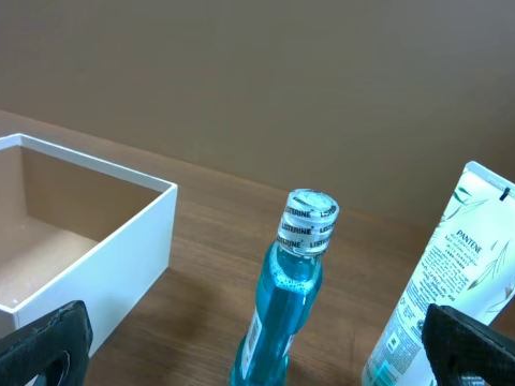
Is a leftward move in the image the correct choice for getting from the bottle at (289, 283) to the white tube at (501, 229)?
no
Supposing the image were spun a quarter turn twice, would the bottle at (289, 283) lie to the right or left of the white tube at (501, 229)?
right
